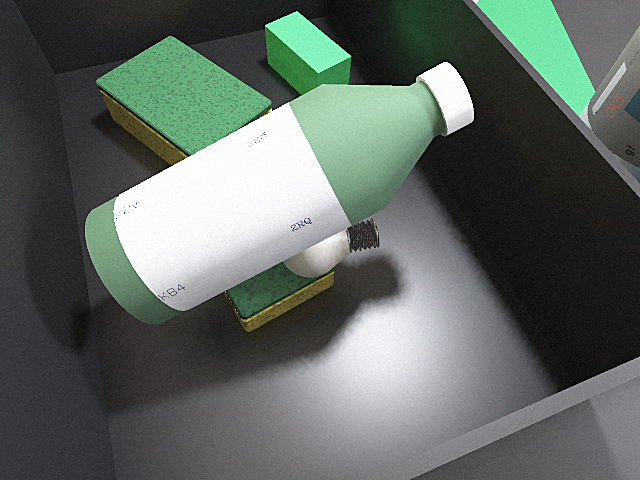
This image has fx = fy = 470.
What distance separates the bottle at (268, 191) from the camera?
about 0.193 meters
How far is the sponge at (178, 100) to the surface at (128, 105)?
about 0.034 meters
Please tell me the depth of the block at (305, 54) as seen from the camera.
about 0.356 meters
I want the depth gap: how far behind the surface at (577, 135) is the surface at (232, 122)?
about 0.103 meters
At what distance from the camera does the sponge at (178, 100) appear?
about 0.326 meters
What is the depth value of the surface at (353, 342)?
about 0.279 meters
is the surface at (190, 298) more distant from the lens than the surface at (119, 327)
(yes/no)
no
Please tell me the depth of the surface at (128, 105) as seen from the camera.
about 0.322 meters
